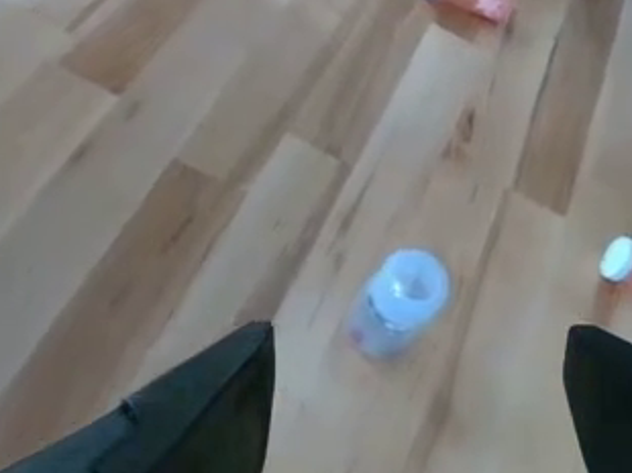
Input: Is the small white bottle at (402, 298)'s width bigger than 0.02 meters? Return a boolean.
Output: True
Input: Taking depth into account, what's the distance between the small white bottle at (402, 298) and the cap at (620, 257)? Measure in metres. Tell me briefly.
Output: 0.173 meters or so.
